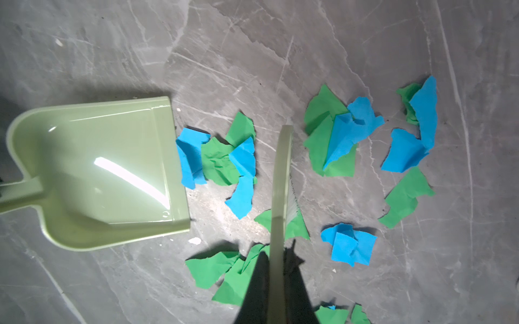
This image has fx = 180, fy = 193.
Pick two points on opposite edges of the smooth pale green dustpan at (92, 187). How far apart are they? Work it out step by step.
Actual size ≈ 12.9 cm
Edge pixels: (84, 104), (98, 248)
Size in the image = √((98 − 84)² + (248 − 104)²) = 145 px
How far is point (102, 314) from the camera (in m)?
0.218
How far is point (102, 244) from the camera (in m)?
0.180
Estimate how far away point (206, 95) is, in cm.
17.7
